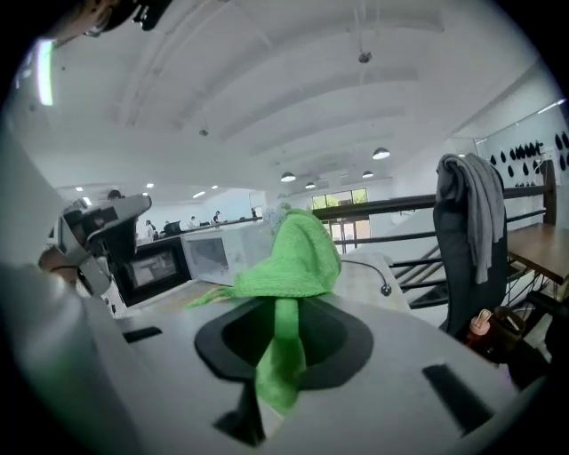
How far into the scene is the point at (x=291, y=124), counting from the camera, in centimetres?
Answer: The point at (x=291, y=124) sits about 330.3 cm away.
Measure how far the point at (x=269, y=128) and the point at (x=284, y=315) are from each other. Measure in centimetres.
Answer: I get 435.5 cm.
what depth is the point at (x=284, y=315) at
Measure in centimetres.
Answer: Depth: 8.7 cm.
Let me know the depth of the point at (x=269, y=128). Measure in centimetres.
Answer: I'd estimate 338.7 cm.
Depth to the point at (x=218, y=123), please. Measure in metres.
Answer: Maybe 2.779 m.
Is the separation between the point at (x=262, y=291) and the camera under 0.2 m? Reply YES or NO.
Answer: YES
